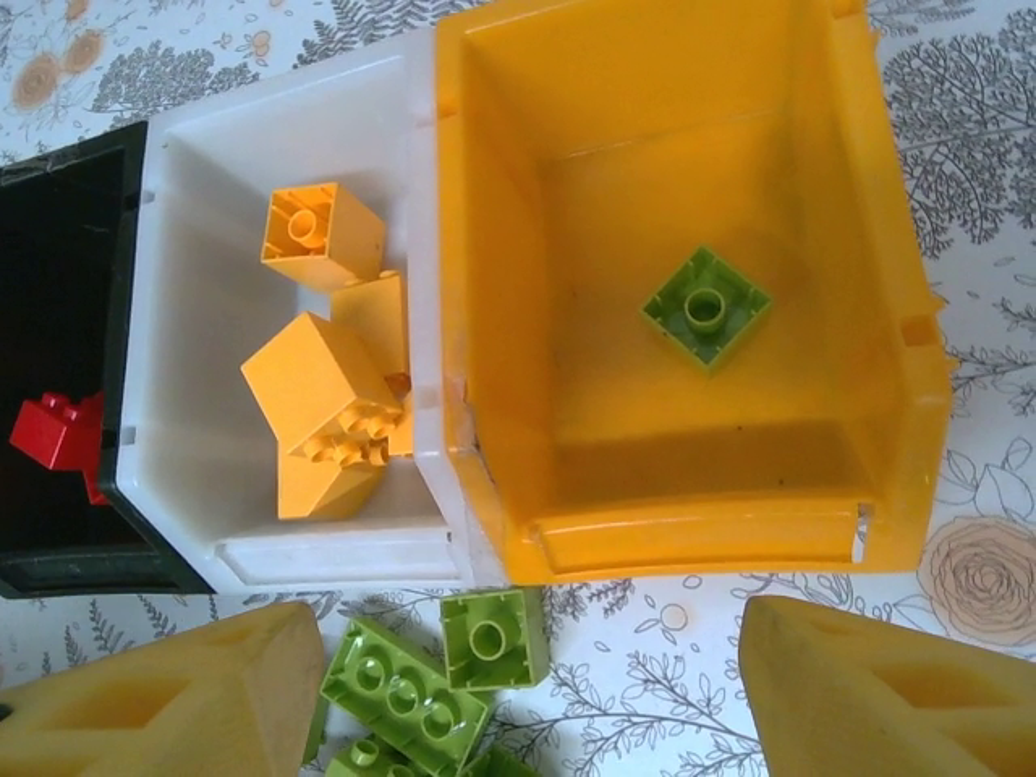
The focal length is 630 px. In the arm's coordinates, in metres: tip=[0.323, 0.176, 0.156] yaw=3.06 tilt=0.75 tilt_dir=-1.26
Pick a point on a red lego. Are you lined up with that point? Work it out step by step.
Red lego: pixel (55, 433)
Going straight down, the gripper lands at: (649, 584)
Offset right in the picture ≈ -0.230 m
Offset up in the picture ≈ 0.058 m
Picture right, in the arm's axes = (cos(yaw), sin(yaw)) = (cos(3.06), sin(3.06)) = (-0.997, 0.082)
Picture up, in the arm's axes = (-sin(yaw), cos(yaw)) = (-0.082, -0.997)
Move = offset right * picture right + offset up * picture up = -0.230 * (-0.997, 0.082) + 0.058 * (-0.082, -0.997) = (0.225, -0.077) m
New position = tip + move = (0.323, 0.176) + (0.225, -0.077) = (0.548, 0.099) m
Distance to move = sqrt(0.225^2 + (-0.077)^2) = 0.238 m
Lined up (within 0.02 m)? 0.238 >= 0.02, so no
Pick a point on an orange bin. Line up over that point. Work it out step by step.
Orange bin: pixel (620, 136)
Going straight down, the gripper lands at: (649, 584)
Offset right in the picture ≈ -0.003 m
Offset up in the picture ≈ 0.167 m
Picture right, in the arm's axes = (cos(yaw), sin(yaw)) = (cos(3.06), sin(3.06)) = (-0.997, 0.082)
Picture up, in the arm's axes = (-sin(yaw), cos(yaw)) = (-0.082, -0.997)
Move = offset right * picture right + offset up * picture up = -0.003 * (-0.997, 0.082) + 0.167 * (-0.082, -0.997) = (-0.011, -0.167) m
New position = tip + move = (0.323, 0.176) + (-0.011, -0.167) = (0.312, 0.009) m
Distance to move = sqrt((-0.011)^2 + (-0.167)^2) = 0.167 m
Lined up before moving (within 0.02 m)? 0.167 >= 0.02, so no
